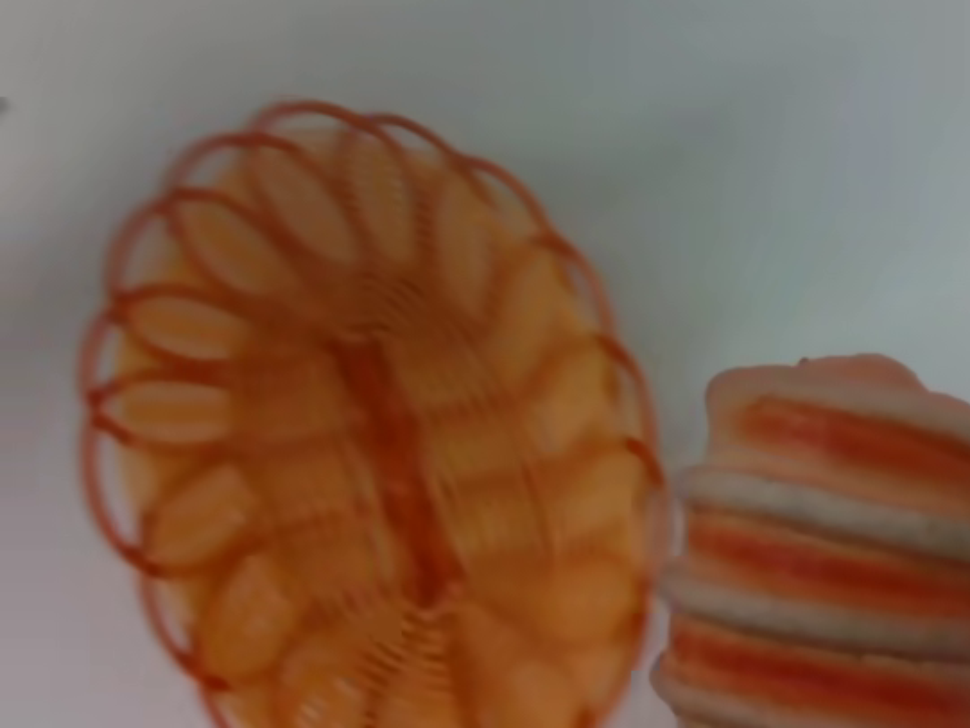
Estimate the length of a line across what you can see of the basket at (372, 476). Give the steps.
Physical size ≈ 15.8 cm
Edges: (86, 415), (653, 415)
Apparent size = 653 - 86 = 567 px
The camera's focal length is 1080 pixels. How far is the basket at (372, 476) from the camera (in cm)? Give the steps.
Distance = focal length * physical size / apparent size = 1080 * 15.8 / 567 = 30.1 cm
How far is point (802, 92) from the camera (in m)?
0.35
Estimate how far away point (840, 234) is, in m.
0.33
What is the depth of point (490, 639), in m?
0.28
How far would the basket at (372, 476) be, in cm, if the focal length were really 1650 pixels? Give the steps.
Distance = focal length * physical size / apparent size = 1650 * 15.8 / 567 = 46.0 cm
